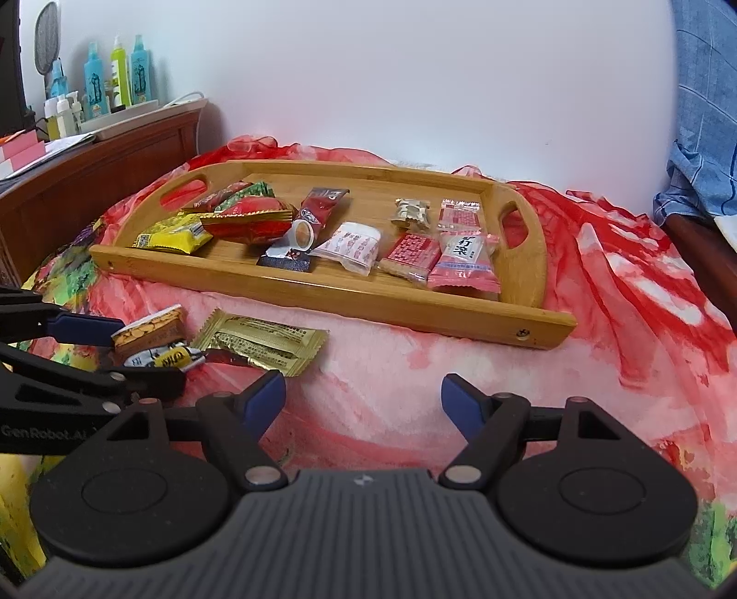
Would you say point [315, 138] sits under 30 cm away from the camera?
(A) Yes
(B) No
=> B
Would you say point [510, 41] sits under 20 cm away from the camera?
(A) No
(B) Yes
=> A
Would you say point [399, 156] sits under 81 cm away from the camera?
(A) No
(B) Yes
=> B
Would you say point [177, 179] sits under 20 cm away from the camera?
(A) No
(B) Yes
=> A
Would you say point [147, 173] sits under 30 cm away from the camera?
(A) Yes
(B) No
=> B
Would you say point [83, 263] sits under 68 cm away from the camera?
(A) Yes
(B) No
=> A
